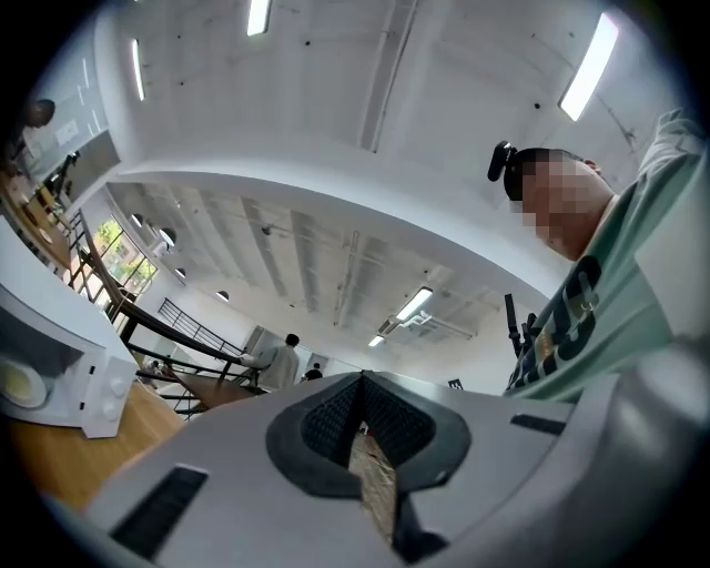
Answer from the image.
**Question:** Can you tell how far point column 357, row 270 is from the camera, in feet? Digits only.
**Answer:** 11.3

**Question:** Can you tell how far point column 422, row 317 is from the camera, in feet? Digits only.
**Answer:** 10.0

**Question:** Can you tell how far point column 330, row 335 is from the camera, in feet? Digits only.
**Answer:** 21.6

